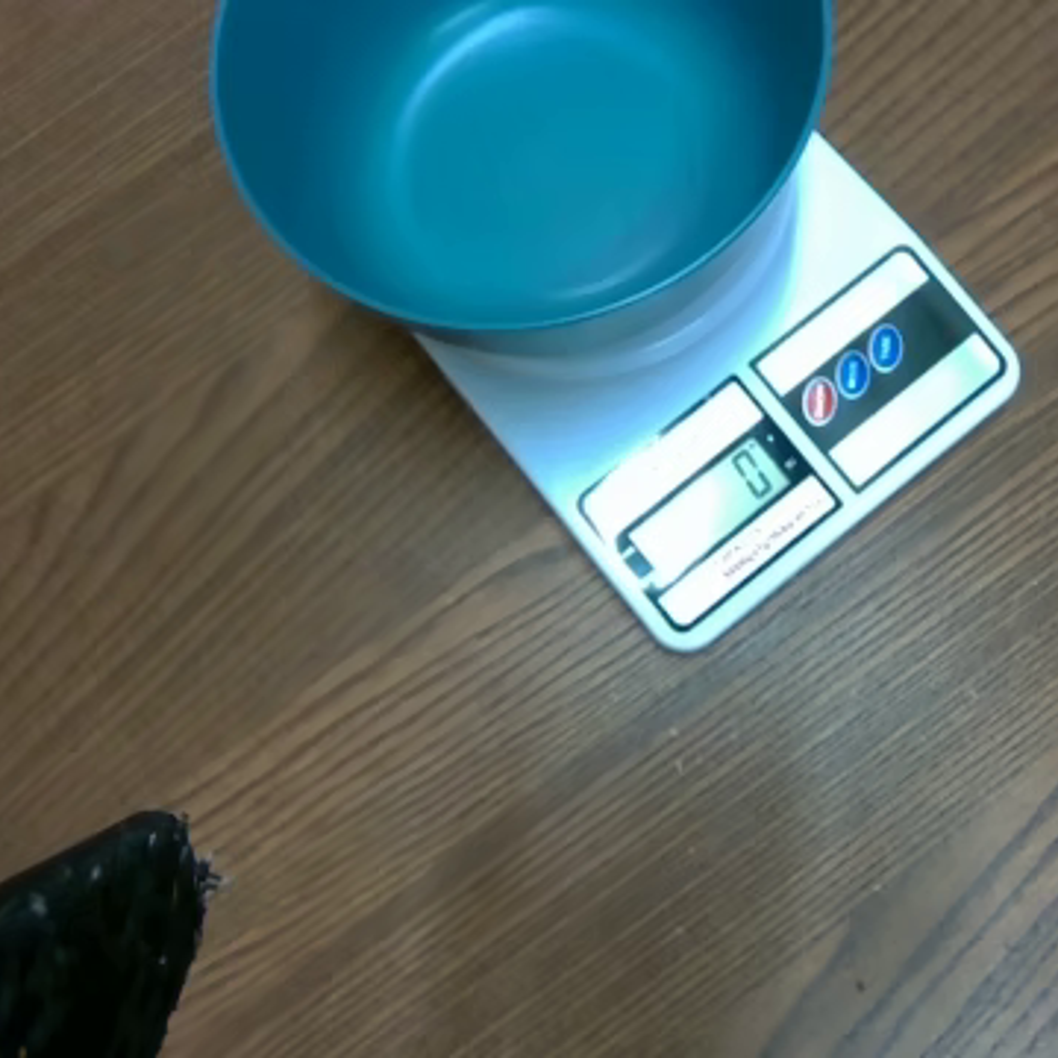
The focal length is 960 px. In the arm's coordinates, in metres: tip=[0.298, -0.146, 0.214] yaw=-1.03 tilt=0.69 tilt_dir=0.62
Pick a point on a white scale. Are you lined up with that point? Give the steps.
White scale: at (709, 442)
Going straight down, the gripper lands at: (703, 789)
Gap right in the picture ≈ 0.003 m
Gap up in the picture ≈ 0.110 m
Picture right, in the arm's axes = (cos(yaw), sin(yaw)) = (cos(-1.03), sin(-1.03)) = (0.515, -0.857)
Picture up, in the arm's axes = (-sin(yaw), cos(yaw)) = (0.857, 0.515)
Move = gap right × picture right + gap up × picture up = 0.003 × (0.515, -0.857) + 0.110 × (0.857, 0.515) = (0.096, 0.054) m
New position = tip + move = (0.298, -0.146) + (0.096, 0.054) = (0.394, -0.092) m
Distance to move = √(0.096² + 0.054²) = 0.110 m
Lined up (within 0.02 m)? 0.110 ≥ 0.02, so no
